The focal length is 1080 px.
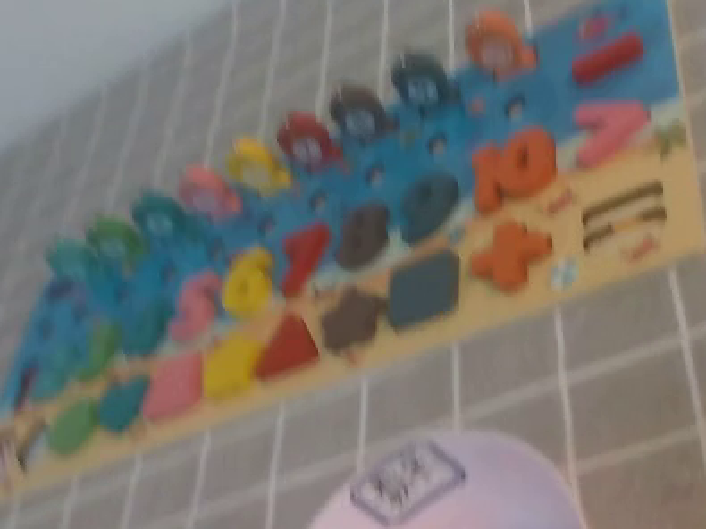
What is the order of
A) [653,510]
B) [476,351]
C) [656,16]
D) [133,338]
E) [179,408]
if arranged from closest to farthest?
[653,510]
[476,351]
[656,16]
[179,408]
[133,338]

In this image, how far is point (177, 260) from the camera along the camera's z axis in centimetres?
63.6

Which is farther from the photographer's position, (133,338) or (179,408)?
(133,338)

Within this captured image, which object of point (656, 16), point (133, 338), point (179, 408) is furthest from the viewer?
point (133, 338)

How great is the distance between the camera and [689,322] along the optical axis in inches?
14.70

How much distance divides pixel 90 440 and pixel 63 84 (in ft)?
1.425

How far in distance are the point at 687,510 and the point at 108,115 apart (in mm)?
656

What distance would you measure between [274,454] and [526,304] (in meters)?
0.137

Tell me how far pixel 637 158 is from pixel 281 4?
41.4cm

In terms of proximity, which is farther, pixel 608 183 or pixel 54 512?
pixel 54 512

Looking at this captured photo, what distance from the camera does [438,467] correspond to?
360mm

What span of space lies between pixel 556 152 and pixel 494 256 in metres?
0.060

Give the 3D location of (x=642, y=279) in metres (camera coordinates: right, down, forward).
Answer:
(0.108, 0.006, 0.399)

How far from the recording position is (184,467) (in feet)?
1.714

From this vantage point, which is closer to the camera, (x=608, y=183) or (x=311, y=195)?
(x=608, y=183)

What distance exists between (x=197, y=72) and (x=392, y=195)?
0.331m

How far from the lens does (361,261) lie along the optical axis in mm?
510

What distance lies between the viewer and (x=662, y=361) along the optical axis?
1.218ft

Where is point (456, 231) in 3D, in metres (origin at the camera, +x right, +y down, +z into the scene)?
(0.046, -0.015, 0.480)

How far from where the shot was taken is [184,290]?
23.68 inches

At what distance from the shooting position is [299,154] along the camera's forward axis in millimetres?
586

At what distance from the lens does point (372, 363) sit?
18.53 inches

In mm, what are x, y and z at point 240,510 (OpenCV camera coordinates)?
(-49, 108, 478)
